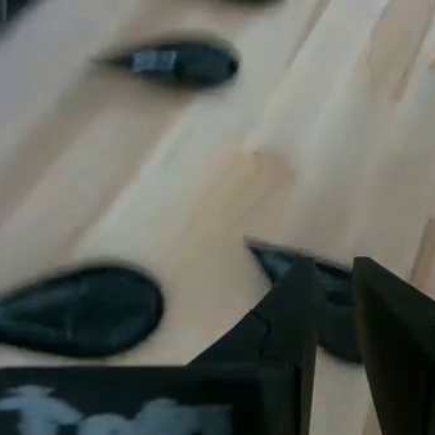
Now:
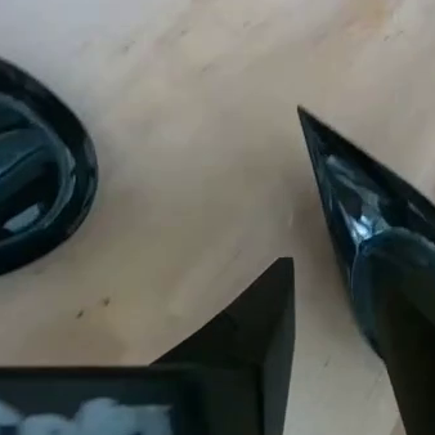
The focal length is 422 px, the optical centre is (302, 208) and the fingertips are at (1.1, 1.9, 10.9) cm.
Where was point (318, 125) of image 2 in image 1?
[266, 251]
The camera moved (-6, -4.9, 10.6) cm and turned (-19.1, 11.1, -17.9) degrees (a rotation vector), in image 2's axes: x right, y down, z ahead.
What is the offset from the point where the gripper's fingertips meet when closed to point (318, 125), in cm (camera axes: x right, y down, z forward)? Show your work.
Same point in image 1: (266, 251)
Lens distortion: small
Corrected for the turn = (266, 251) rotated by (19.1, -11.1, 17.9) degrees = (190, 81)
Parallax in x = 190 − 318 = -128 px
Pixels from centre = 190 − 302 = -112 px
Depth = (focal length × move right − pixels from centre × move ahead) / parallax = (422 × (-6) − (-112) × 10.6) / (-128) = (-2532 − (-1187.2)) / (-128) = -1344.8 / (-128) = 10.5 cm
Right of the camera = (x − centre x) × depth / focal length = (318 − 302) × 10.5 / 422 = 0.4 cm
Down from the camera = (y − centre y) × depth / focal length = (125 − 208) × 10.5 / 422 = -2.1 cm
From the fingertips = (right, down, depth) − fingertips = (0.4, -2.1, 10.5) − (1.1, 1.9, 10.9) = (-0.7, -4.0, -0.4) cm
Between the fingers? no
